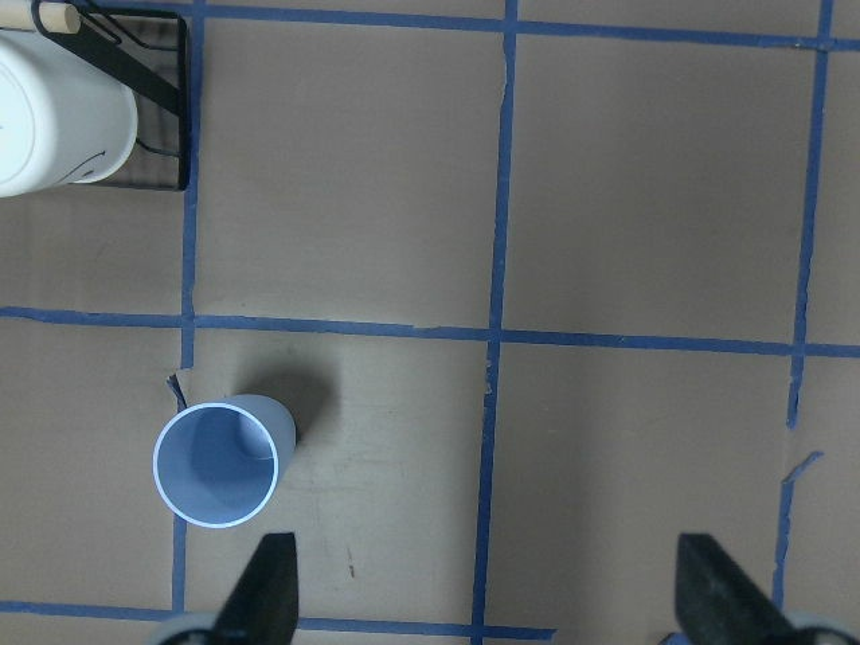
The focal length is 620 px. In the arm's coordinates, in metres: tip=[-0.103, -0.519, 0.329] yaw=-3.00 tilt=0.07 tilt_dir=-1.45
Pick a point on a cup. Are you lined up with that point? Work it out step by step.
Cup: pixel (222, 453)
Going straight down, the gripper lands at: (449, 382)
Gap right in the picture ≈ -0.172 m
Gap up in the picture ≈ -0.050 m
Picture right, in the arm's axes = (cos(yaw), sin(yaw)) = (cos(-3.00), sin(-3.00)) = (-0.990, -0.141)
Picture up, in the arm's axes = (-sin(yaw), cos(yaw)) = (0.141, -0.990)
Move = gap right × picture right + gap up × picture up = -0.172 × (-0.990, -0.141) + (-0.050) × (0.141, -0.990) = (0.163, 0.074) m
Target = tip + move = (-0.103, -0.519) + (0.163, 0.074) = (0.060, -0.445) m
Length of the move = √(0.163² + 0.074²) = 0.179 m
Lined up (within 0.02 m)? 0.179 ≥ 0.02, so no
